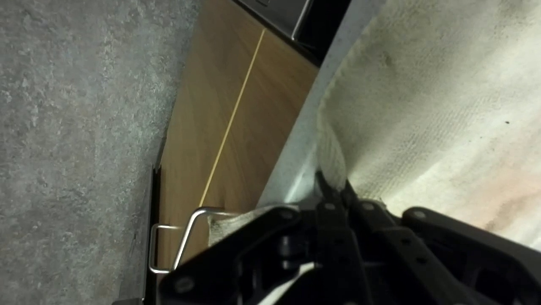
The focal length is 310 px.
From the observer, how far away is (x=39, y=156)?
3.414 feet

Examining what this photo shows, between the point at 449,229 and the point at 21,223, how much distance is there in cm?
145.7

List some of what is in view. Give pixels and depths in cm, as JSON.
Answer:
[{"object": "cloth", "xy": [447, 109], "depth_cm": 16.9}]

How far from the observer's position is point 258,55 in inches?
12.85

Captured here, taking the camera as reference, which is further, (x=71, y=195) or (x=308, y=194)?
(x=71, y=195)

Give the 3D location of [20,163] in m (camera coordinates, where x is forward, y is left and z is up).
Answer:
(1.034, 0.838, -0.034)

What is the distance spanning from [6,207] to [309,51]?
4.392ft

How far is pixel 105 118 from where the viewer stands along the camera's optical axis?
103.1 centimetres

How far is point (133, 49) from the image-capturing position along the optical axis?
0.943m

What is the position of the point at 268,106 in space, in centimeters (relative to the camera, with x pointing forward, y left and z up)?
(27.7, 0.3, 4.2)

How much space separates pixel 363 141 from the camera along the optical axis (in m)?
0.168

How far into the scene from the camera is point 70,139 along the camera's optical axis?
1038 millimetres

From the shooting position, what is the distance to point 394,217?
130 millimetres

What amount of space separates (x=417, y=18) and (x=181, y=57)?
94.6 cm

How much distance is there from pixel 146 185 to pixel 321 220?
1.211 metres

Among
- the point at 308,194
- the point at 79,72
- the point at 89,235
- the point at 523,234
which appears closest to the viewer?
the point at 308,194

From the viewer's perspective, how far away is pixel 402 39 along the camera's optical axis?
6.00 inches

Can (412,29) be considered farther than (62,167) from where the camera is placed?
No
